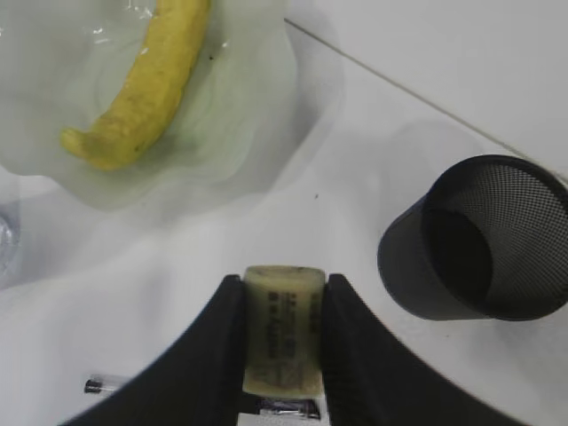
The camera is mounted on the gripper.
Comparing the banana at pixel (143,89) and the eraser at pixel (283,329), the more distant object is the banana.
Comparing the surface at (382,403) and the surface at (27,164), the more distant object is the surface at (27,164).
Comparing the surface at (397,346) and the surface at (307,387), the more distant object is the surface at (307,387).
